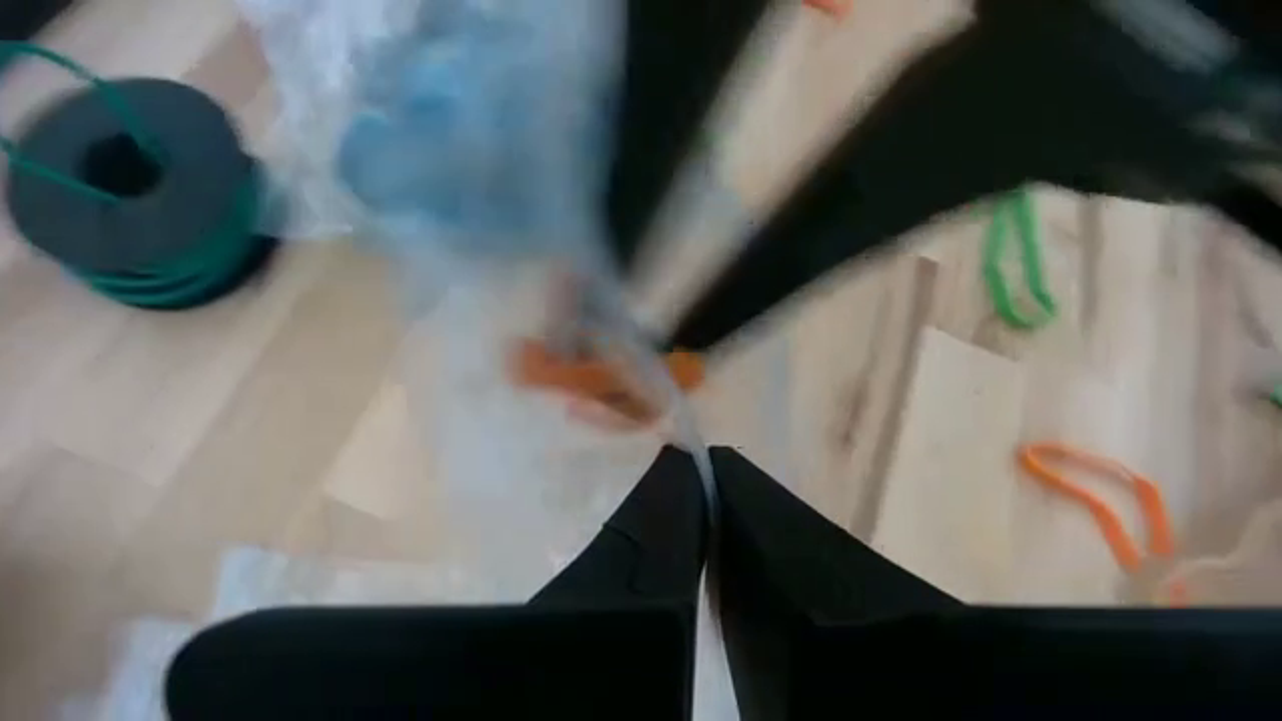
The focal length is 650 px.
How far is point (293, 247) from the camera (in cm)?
23.6
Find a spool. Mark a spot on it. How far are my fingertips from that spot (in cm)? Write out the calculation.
Where the fingertips would meet: at (706, 479), depth ~ 11.0 cm
Spool: at (135, 191), depth ~ 20.1 cm
Ahead = object depth - fingertip depth = 20.1 - 11.0 = 9.1 cm
Right of the fingertips ~ -17.1 cm
Down from the fingertips ~ -7.4 cm
Distance = sqrt(ahead**2 + right**2 + down**2) = sqrt(9.1**2 + (-17.1)**2 + (-7.4)**2) = 20.7 cm
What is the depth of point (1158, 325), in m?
0.284
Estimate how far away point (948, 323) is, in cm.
26.7
